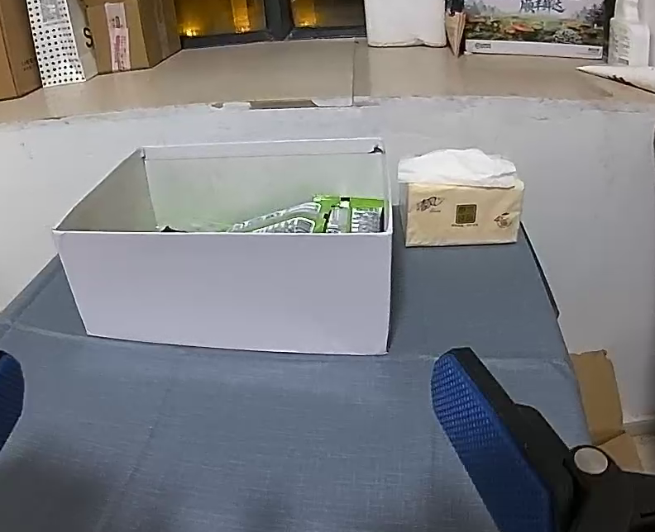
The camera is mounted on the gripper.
**Estimate depth: pixel (112, 89). Roughly is fine.**
Around 81 cm.

**How far does the camera sit from pixel (176, 385)? Roughly is fine.**
Around 41 cm.

**Farther one, pixel (250, 260) or pixel (235, 181)?**
Pixel (235, 181).

**Which has the larger depth value, pixel (293, 49) or pixel (372, 277)?**
Pixel (293, 49).

**Tell me how far into the scene pixel (22, 474) sits, measured from the camera. Roughly is fine.**
Around 31 cm.

